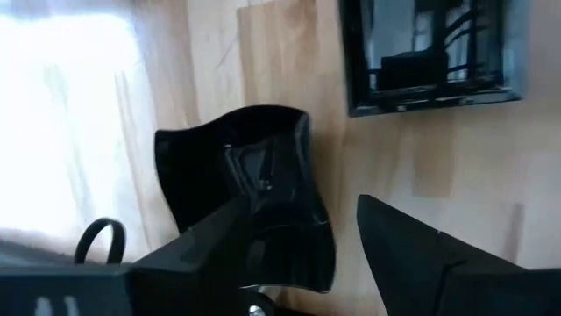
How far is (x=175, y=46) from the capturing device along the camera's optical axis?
0.166 metres

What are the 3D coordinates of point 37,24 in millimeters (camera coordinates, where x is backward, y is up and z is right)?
(-203, 98, -177)

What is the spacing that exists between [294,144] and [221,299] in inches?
2.92

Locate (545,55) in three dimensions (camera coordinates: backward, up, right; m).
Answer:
(-0.108, 0.040, 0.101)

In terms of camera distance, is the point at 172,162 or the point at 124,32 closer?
the point at 172,162

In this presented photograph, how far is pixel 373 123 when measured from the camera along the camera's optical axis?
13.7cm

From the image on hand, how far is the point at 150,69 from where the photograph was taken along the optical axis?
17.7 cm

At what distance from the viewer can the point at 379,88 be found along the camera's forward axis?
0.120 m

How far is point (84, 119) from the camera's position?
8.25 inches

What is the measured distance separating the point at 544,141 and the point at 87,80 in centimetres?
26.3

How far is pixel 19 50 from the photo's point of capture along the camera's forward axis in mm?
217

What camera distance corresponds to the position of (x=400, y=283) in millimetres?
76

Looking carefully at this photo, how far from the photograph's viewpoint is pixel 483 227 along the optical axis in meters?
0.130

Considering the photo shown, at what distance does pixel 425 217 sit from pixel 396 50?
8.0 cm

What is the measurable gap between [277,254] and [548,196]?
0.122m

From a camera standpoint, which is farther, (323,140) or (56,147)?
(56,147)

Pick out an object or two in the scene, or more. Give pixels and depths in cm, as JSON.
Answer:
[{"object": "square mini plate", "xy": [430, 53], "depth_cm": 11.3}, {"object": "wavy-edged black mini plate", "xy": [262, 150], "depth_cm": 13.2}]

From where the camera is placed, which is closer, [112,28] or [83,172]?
[112,28]
